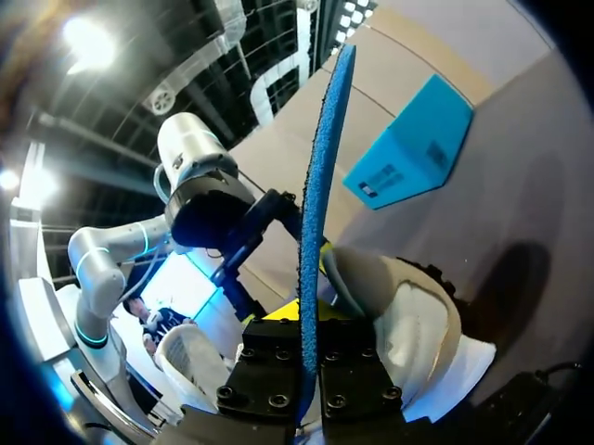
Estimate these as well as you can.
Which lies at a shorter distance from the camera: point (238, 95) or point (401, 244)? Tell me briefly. I'd say point (401, 244).
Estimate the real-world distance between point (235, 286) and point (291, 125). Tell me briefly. 191 centimetres or so.
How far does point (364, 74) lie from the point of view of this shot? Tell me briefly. Roughly 148 centimetres.
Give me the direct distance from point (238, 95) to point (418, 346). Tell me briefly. Looks like 607 centimetres.
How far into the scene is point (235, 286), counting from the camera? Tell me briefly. 20 centimetres or so.
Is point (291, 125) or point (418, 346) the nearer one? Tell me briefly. Point (418, 346) is nearer.
